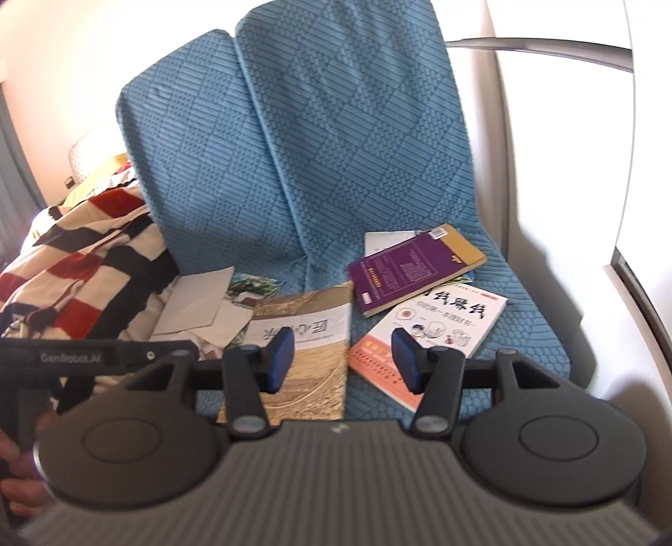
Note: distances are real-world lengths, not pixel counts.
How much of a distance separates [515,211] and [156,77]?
82.1 centimetres

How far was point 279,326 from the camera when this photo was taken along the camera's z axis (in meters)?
0.509

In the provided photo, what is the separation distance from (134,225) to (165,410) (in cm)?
80.8

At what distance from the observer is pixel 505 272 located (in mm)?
462

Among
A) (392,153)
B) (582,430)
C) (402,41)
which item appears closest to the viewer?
(582,430)

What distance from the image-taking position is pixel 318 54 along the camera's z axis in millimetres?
437

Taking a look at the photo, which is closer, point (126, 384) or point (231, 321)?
point (126, 384)

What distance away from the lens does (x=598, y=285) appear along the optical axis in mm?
305

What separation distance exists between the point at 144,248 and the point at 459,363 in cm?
77.4

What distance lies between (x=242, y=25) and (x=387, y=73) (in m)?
0.269

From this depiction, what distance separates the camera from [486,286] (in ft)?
1.476

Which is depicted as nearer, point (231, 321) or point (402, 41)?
point (402, 41)

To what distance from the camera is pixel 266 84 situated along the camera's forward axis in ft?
1.524

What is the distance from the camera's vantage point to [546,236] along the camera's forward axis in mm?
459

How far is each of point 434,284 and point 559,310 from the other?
0.242 m

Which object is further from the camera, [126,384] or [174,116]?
[174,116]

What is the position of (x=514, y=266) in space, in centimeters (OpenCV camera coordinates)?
(41.2, 1.0, 66.0)

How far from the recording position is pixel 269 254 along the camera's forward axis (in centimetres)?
67.5

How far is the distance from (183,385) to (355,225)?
54.4 cm

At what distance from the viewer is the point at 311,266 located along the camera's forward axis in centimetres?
61.9

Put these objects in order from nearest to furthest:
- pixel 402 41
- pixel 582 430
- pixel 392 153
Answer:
pixel 582 430, pixel 402 41, pixel 392 153

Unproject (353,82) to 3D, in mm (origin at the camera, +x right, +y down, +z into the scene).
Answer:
(20, -299, 460)

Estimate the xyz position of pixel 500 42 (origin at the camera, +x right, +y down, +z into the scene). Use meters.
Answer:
(0.275, -0.379, 0.386)
